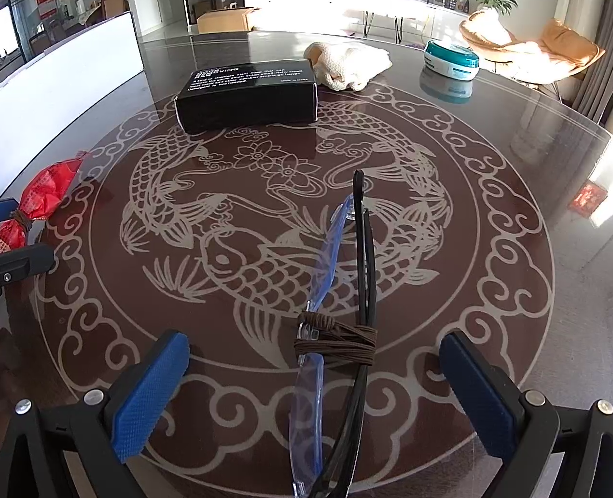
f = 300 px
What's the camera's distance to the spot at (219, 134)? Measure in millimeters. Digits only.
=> 203
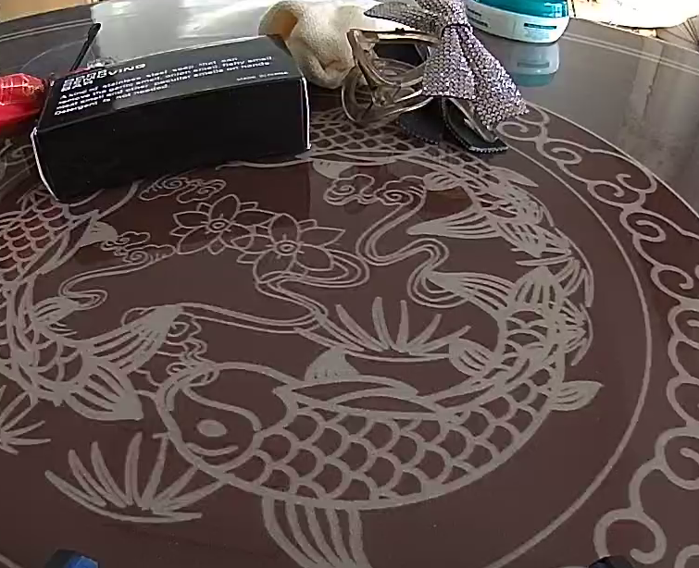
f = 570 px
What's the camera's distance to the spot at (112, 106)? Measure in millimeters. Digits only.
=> 189
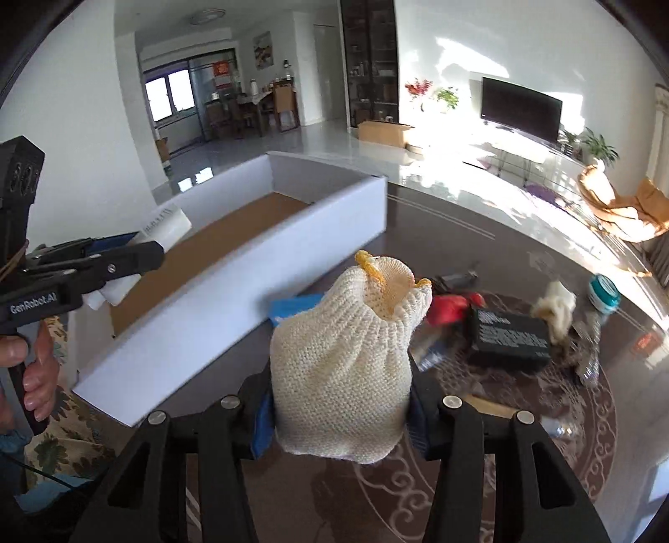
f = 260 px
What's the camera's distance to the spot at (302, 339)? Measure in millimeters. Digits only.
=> 92
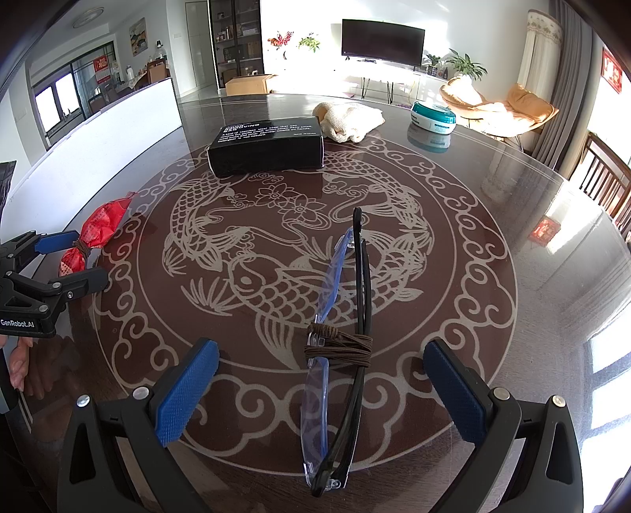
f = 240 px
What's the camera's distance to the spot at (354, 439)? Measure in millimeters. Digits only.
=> 86
